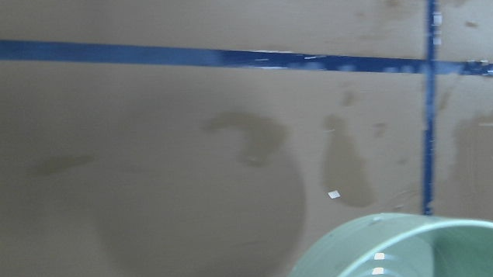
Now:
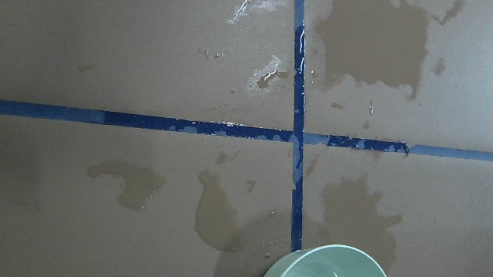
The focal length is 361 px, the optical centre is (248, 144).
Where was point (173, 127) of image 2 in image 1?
[294, 65]
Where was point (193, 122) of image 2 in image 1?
[317, 56]
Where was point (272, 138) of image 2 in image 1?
[401, 70]
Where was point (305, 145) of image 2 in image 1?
[437, 76]
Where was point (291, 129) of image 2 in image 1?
[422, 57]
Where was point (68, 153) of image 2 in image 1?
[182, 105]
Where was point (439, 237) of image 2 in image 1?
out of view
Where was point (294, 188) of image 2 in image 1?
[425, 128]
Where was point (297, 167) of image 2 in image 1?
[429, 103]
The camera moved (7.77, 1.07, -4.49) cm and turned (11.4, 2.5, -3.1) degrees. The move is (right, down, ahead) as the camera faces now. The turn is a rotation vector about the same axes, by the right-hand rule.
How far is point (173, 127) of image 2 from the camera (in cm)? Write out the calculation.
In image 1: (294, 65)
Lens distortion: small
With the camera's turn undone = (294, 65) rotated by (-11.4, -2.5, 3.1) degrees = (279, 140)
Shift in x = 279 - 173 = 106 px
Pixels from centre = 279 - 248 = 31 px
Depth = (focal length × move right - pixels from centre × move ahead) / shift = (361 × 7.77 - 31 × (-4.49)) / 106 = (2804.97 - (-139.19)) / 106 = 2944.16 / 106 = 27.8 cm
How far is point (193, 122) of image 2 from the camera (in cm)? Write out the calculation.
In image 1: (317, 56)
Lens distortion: small
With the camera's turn undone = (317, 56) rotated by (-11.4, -2.5, 3.1) degrees = (302, 133)
Shift in x = 302 - 193 = 109 px
Pixels from centre = 302 - 248 = 54 px
Depth = (focal length × move right - pixels from centre × move ahead) / shift = (361 × 7.77 - 54 × (-4.49)) / 109 = (2804.97 - (-242.46)) / 109 = 3047.43 / 109 = 28.0 cm
